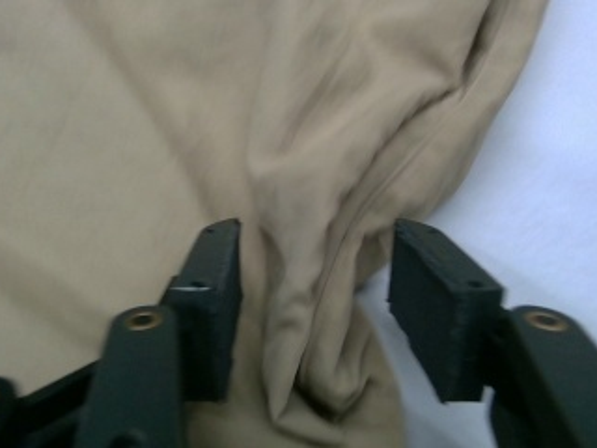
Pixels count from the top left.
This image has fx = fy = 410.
### distance from the spot at pixel column 109, row 310 to the spot at pixel column 263, row 430, in cm?
The real-world distance between the spot at pixel column 109, row 310 and the spot at pixel column 263, row 430 is approximately 5.1 cm.

### distance from the spot at pixel column 118, row 27 to the spot at pixel column 275, row 200, in cm?
The real-world distance between the spot at pixel column 118, row 27 and the spot at pixel column 275, row 200 is approximately 12.0 cm.

### distance from the spot at pixel column 461, row 127 to the spot at pixel column 131, row 182, in cm?
The real-world distance between the spot at pixel column 461, row 127 and the spot at pixel column 131, row 182 is approximately 10.6 cm.

### What's the distance from my viewpoint to the spot at pixel column 263, row 430, in cm?
The distance between the lens and the spot at pixel column 263, row 430 is 8.7 cm.

### Guess how far the spot at pixel column 260, row 333 is from the lens. In cm, please.
By my estimate, the spot at pixel column 260, row 333 is 9.7 cm from the camera.

### For this image, is the spot at pixel column 131, row 182 less than 30 cm away from the camera?
Yes.

### Camera distance of the spot at pixel column 275, row 200, in cm?
From where the picture was taken, the spot at pixel column 275, row 200 is about 11.0 cm away.

### Work out which of the spot at pixel column 118, row 27 and the spot at pixel column 461, row 127 is closer to the camera.
Looking at the spot at pixel column 118, row 27 and the spot at pixel column 461, row 127, what sits nearer the lens is the spot at pixel column 461, row 127.

